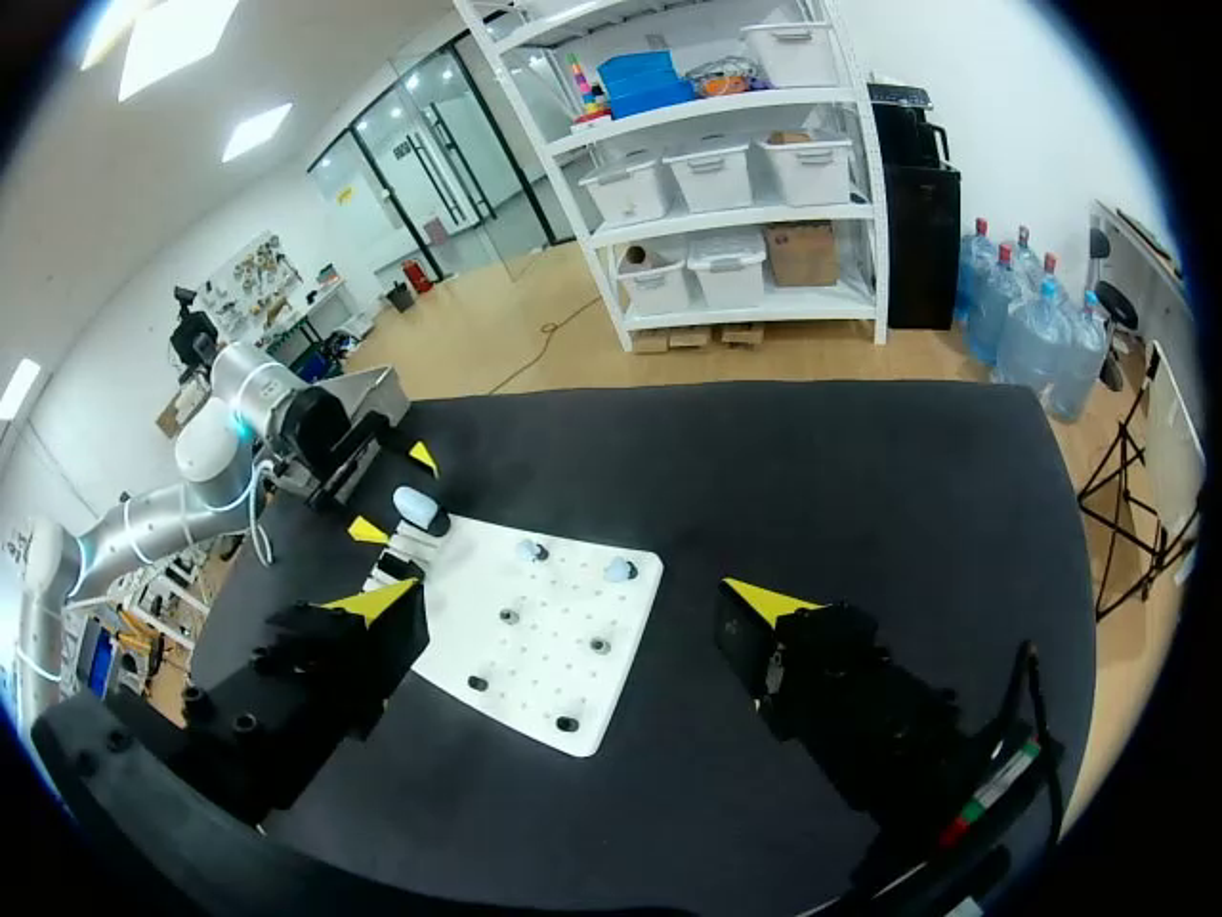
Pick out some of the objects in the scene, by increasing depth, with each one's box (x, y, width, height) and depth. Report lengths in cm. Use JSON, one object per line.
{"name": "white pegboard", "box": [412, 516, 251, 241], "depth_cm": 27.9}
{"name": "white plastic bin", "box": [756, 132, 96, 74], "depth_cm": 89.3}
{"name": "white plastic bin", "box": [663, 134, 91, 80], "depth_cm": 107.8}
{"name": "white metal shelf", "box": [590, 191, 284, 57], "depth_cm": 109.2}
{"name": "white plastic bin", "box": [579, 149, 93, 75], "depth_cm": 123.7}
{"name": "white metal shelf", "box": [624, 271, 252, 60], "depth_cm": 129.5}
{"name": "cardboard box", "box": [766, 222, 74, 65], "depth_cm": 130.1}
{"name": "white plastic bin", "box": [687, 227, 81, 84], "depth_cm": 133.4}
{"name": "white plastic bin", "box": [617, 246, 76, 69], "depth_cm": 154.2}

